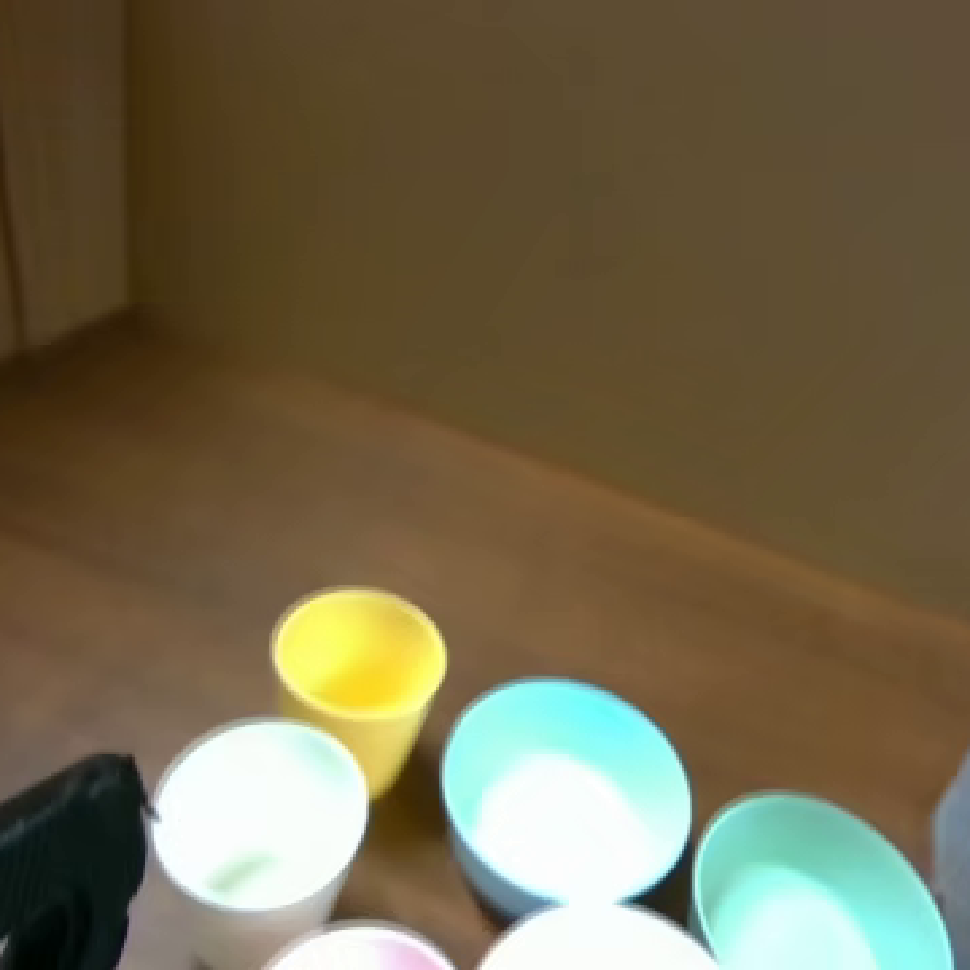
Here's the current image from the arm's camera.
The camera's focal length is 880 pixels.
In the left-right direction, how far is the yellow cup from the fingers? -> I'd say 4.2 inches to the left.
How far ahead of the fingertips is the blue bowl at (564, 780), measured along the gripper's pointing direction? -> About 10.9 inches, forward only.
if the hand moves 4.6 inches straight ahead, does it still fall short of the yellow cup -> Yes
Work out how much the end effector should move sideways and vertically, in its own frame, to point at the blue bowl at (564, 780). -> The gripper should go 0.1 inches to the left and 10.7 inches down.
